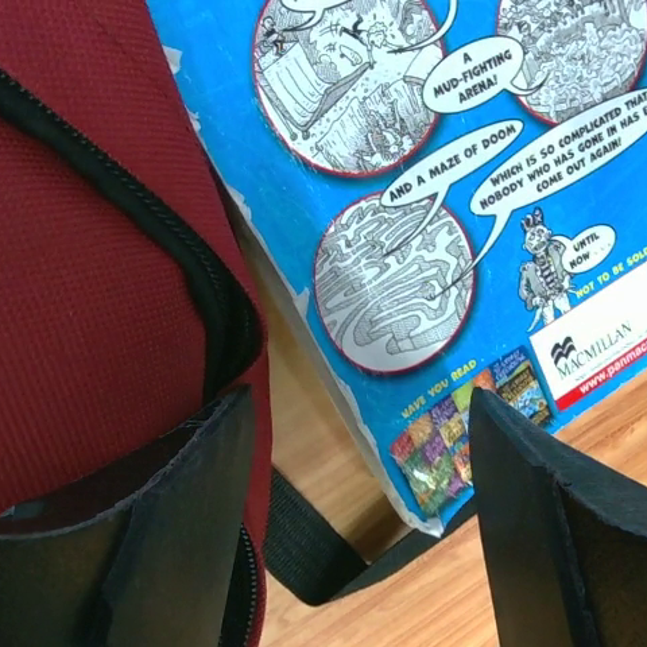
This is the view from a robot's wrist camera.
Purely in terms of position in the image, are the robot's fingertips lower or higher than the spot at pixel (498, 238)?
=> lower
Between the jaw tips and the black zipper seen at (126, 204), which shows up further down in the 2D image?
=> the jaw tips
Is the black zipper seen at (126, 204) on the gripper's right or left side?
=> left
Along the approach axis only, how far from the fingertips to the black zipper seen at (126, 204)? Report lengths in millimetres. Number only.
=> 6
